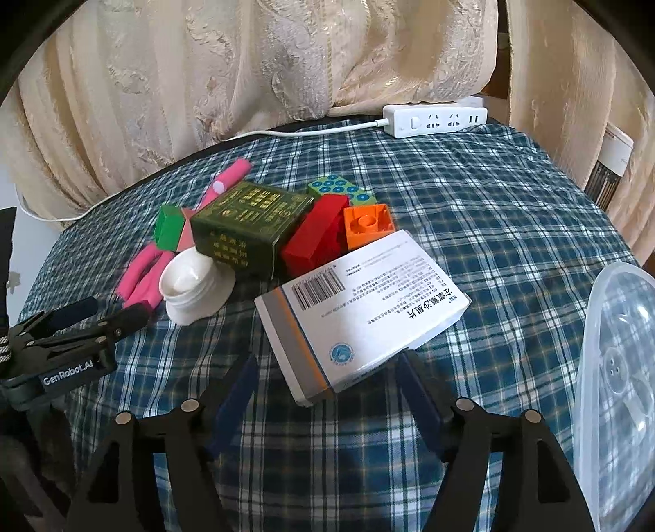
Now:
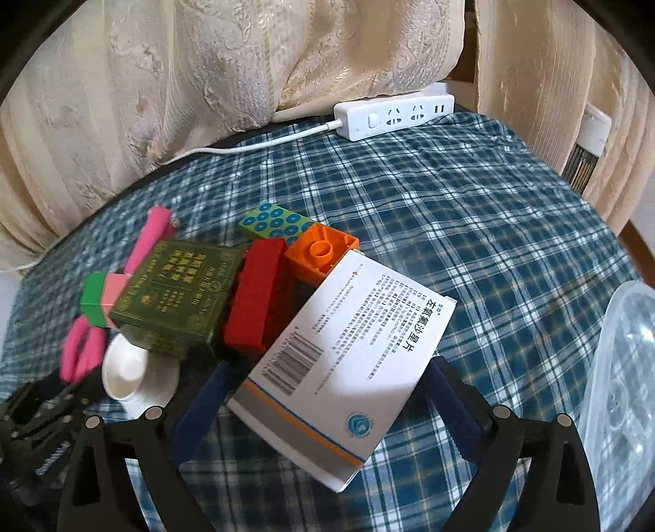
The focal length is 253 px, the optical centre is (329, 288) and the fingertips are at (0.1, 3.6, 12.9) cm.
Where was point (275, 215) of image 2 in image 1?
[339, 184]
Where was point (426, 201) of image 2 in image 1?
[453, 185]
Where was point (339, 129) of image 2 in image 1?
[386, 127]
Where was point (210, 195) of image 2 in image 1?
[272, 166]
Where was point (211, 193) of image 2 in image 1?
[272, 165]
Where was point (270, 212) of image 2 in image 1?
[335, 181]
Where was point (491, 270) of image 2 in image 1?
[500, 237]
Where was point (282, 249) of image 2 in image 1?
[343, 205]
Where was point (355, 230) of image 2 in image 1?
[394, 198]
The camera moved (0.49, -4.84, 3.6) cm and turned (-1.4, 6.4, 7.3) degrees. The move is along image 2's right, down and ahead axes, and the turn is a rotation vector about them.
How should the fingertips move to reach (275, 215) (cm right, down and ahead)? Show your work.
Same point in image 1: (339, 184)
Lens distortion: too large to triangulate
Depth ~ 17.4 cm
Right of the camera ~ -3.9 cm
Down from the camera ~ -5.2 cm
From the fingertips = (right, down, depth) - fingertips = (-3.9, -5.2, 17.4) - (0.1, 3.6, 12.9) = (-4.0, -8.8, 4.5) cm
Between the fingers? no
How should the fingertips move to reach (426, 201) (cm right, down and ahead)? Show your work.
Same point in image 1: (453, 185)
Lens distortion: too large to triangulate
Depth ~ 18.3 cm
Right of the camera ~ 7.7 cm
Down from the camera ~ -7.0 cm
From the fingertips = (right, down, depth) - fingertips = (7.7, -7.0, 18.3) - (0.1, 3.6, 12.9) = (7.6, -10.6, 5.4) cm
Between the fingers? no
